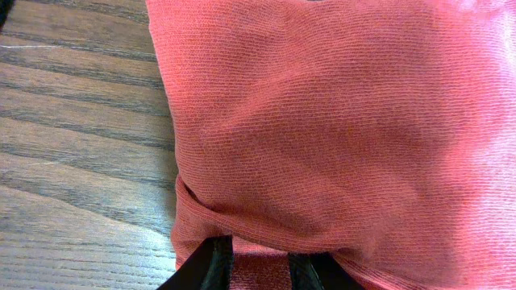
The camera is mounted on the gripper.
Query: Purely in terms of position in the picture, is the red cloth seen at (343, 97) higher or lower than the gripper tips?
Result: Higher.
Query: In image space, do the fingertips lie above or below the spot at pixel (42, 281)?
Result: Above.
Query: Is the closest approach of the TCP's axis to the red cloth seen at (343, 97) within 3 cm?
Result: No.
